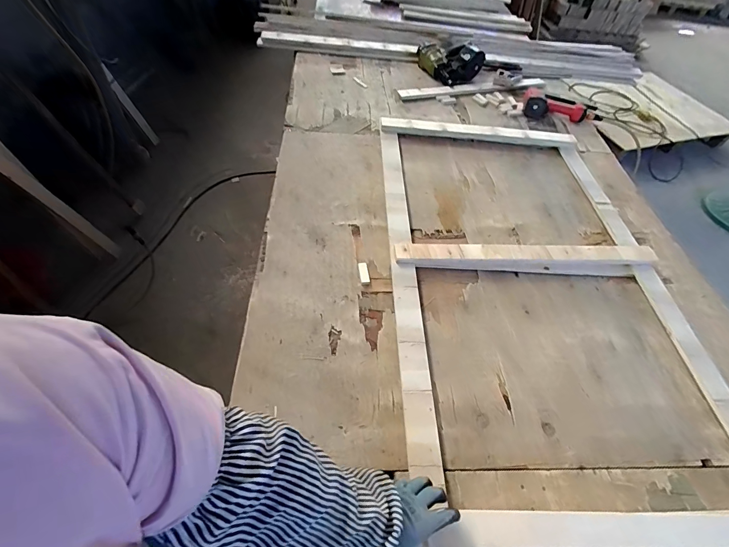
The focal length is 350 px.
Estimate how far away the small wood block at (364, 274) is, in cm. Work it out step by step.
Edges: (361, 262), (366, 284)
True size ~ 6.2 cm
Size in the image = sqrt((366 - 361)**2 + (284 - 262)**2) = 23 px
Depth = focal length * true size / size in the image = 350 * 6.2 / 23 = 94.3 cm
